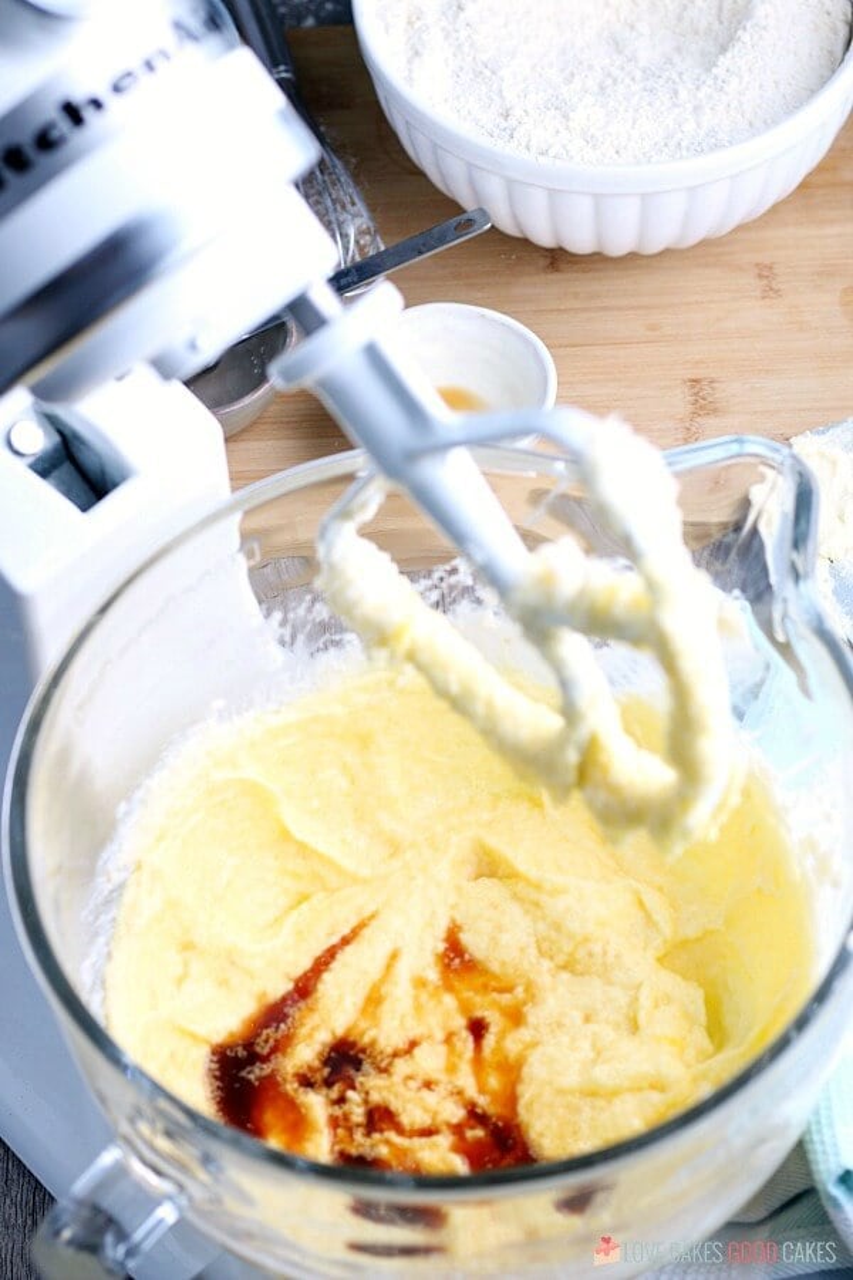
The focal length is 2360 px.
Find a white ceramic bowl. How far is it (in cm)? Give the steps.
Position in the image: (481, 356)
Edge pixels: (400, 317), (556, 391)
Size in pixels = √((556 - 400)² + (391 - 317)²) = 173 px
Real size ≈ 6.5 cm
Distance = focal length × real size / size in pixels = 2360 × 6.5 / 173 = 88.7 cm
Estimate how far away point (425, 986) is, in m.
0.704
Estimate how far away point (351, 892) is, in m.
0.725
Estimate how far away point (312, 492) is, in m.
0.735
